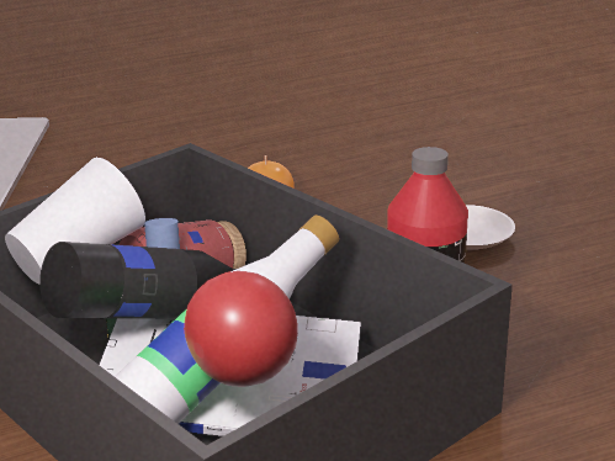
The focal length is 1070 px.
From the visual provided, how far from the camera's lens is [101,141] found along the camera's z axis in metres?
1.41

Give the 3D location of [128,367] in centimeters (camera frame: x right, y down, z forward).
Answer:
(-13.5, 10.4, 80.1)

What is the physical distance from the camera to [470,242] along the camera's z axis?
1.14 meters

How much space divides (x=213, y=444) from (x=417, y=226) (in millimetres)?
323

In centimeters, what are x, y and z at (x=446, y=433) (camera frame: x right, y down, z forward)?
(10.7, 15.6, 83.5)

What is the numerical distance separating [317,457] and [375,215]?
1.673 feet

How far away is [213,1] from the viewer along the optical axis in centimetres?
200.4

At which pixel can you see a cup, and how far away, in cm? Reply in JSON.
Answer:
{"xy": [78, 216], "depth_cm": 89.8}

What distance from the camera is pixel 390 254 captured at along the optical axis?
905mm

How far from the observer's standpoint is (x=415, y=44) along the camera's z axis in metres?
1.74

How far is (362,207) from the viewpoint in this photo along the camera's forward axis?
122.0 centimetres

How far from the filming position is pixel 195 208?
1.10 metres

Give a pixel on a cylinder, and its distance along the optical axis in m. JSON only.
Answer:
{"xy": [162, 233], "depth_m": 0.938}

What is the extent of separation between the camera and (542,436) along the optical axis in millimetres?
855

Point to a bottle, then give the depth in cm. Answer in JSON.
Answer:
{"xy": [122, 280], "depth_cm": 83.4}
